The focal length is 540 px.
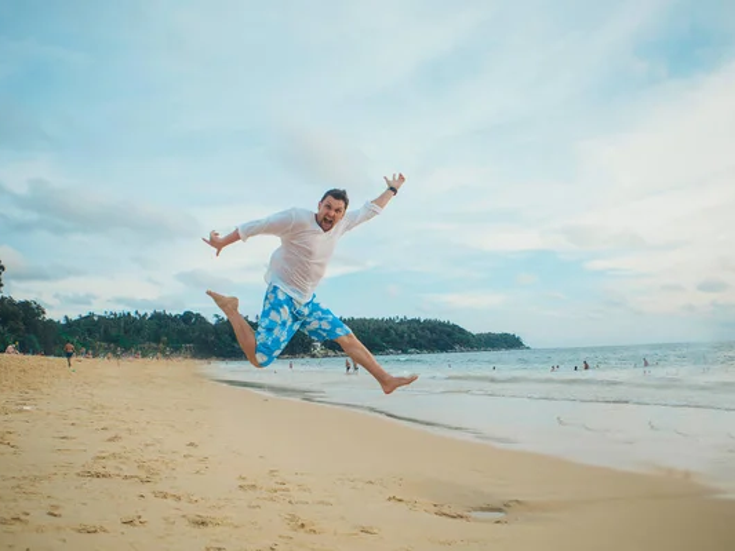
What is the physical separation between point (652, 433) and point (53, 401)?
10330 millimetres

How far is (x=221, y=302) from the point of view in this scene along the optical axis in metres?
4.57

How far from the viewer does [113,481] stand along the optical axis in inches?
170

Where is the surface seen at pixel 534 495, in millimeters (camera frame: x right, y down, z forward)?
(1712, 2263, 5660)

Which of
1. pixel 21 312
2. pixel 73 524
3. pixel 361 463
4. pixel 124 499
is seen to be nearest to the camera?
pixel 73 524

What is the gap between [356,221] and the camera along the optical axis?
4.54 meters

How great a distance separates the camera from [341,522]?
418 cm

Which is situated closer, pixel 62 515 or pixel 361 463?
pixel 62 515

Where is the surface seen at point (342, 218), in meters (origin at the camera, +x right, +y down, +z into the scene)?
(-0.20, -0.46, 4.34)

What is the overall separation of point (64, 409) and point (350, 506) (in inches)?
233

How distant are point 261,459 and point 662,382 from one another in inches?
782

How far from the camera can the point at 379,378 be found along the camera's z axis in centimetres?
480

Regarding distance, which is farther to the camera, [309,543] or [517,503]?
[517,503]

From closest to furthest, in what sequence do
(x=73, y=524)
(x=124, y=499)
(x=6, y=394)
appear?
(x=73, y=524), (x=124, y=499), (x=6, y=394)

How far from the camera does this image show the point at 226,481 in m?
4.97

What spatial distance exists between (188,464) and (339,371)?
4105 centimetres

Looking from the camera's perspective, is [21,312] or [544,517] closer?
[544,517]

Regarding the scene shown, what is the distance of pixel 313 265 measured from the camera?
430 centimetres

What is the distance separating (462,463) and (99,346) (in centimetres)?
8155

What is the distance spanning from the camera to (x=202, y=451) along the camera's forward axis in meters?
6.38

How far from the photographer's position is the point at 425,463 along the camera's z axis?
7.07 meters

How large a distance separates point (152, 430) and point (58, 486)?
3684 mm

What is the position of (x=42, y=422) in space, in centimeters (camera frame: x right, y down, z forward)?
(-417, 188, 684)
